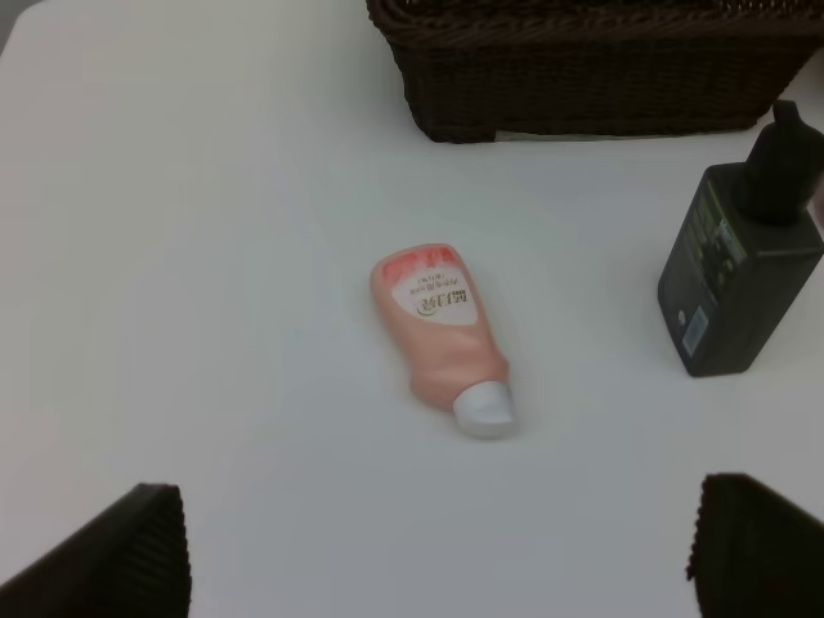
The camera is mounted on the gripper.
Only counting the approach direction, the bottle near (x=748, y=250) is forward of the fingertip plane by 226mm.
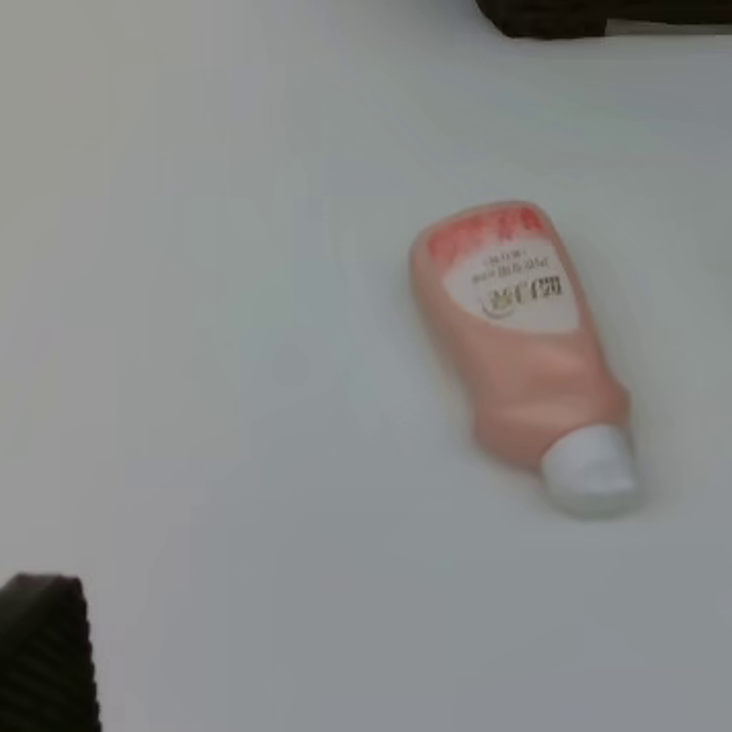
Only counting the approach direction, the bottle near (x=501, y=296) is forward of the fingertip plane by 279mm.
